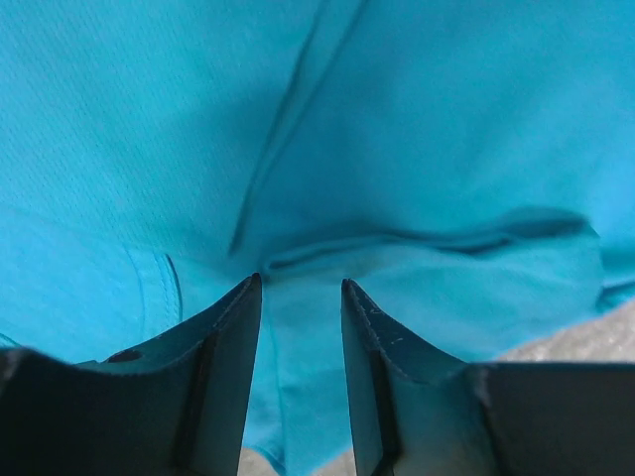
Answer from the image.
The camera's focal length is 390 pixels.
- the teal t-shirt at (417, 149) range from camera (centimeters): 14
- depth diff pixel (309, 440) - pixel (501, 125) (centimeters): 7
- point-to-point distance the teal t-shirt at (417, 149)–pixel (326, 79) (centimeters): 4
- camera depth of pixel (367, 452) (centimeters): 8
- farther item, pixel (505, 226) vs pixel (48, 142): pixel (505, 226)
